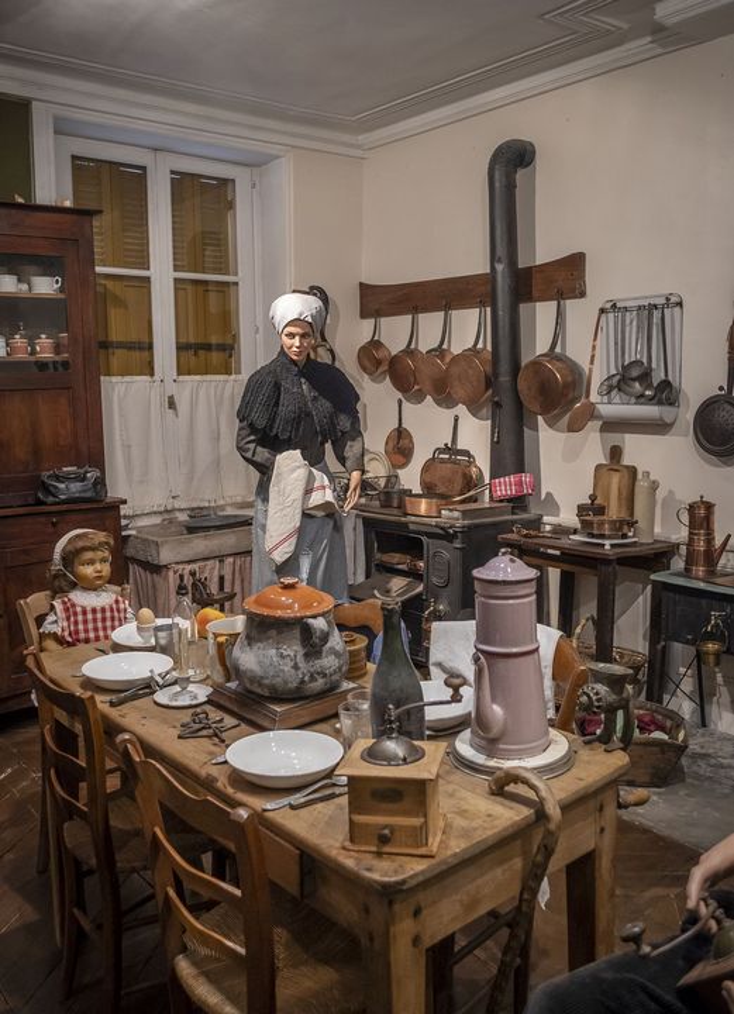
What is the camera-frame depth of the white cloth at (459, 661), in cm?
237.5
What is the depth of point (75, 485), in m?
4.230
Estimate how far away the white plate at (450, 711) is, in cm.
199.6
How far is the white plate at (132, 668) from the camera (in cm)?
241.8
